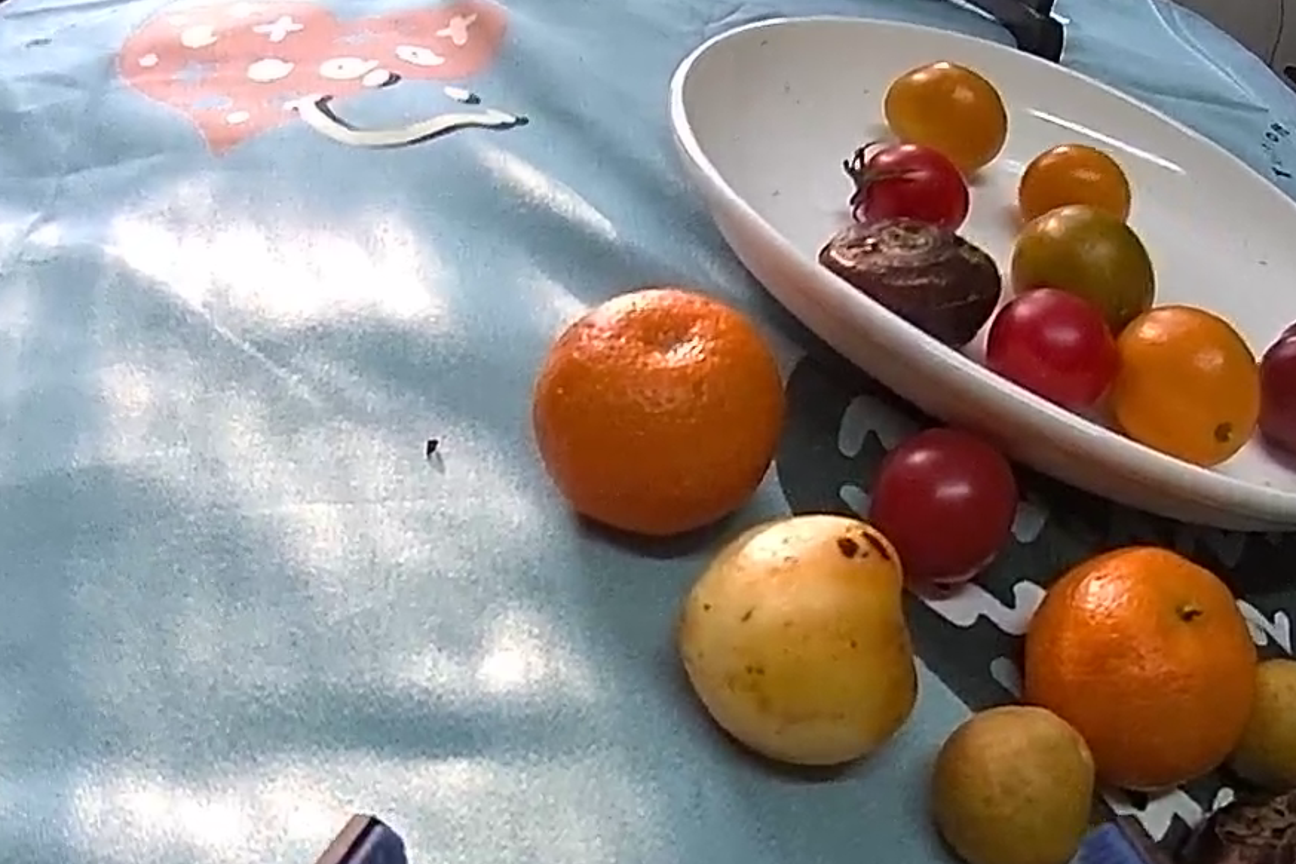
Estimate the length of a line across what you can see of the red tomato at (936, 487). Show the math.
True size ≈ 2.8 cm
Edge pixels: (905, 441), (987, 563)
Size in pixels = √((987 − 905)² + (563 − 441)²) = 147 px
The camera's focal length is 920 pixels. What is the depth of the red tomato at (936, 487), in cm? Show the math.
Distance from the camera = focal length × true size / size in pixels = 920 × 2.8 / 147 = 17.5 cm
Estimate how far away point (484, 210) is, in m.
0.226
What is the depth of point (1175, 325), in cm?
18.9
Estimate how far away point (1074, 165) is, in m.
0.245
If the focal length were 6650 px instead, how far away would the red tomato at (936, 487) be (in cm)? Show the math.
Distance from the camera = focal length × true size / size in pixels = 6650 × 2.8 / 147 = 126.7 cm
